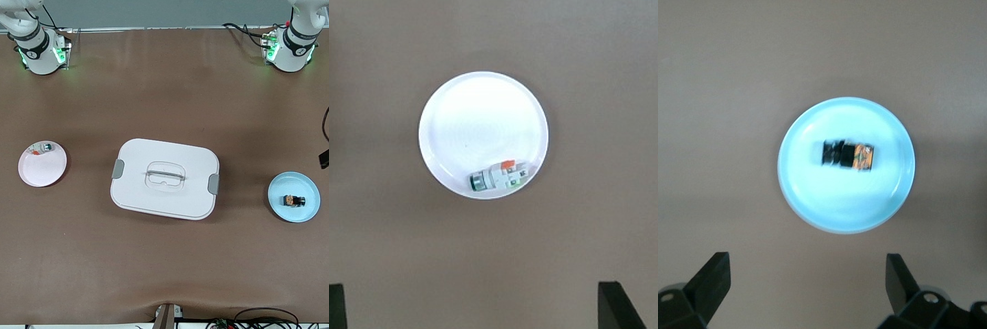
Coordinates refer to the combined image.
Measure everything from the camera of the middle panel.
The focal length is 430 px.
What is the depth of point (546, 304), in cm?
66.8
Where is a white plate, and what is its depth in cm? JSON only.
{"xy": [475, 127], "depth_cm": 61.6}
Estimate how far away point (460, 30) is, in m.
0.600
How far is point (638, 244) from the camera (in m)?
0.643
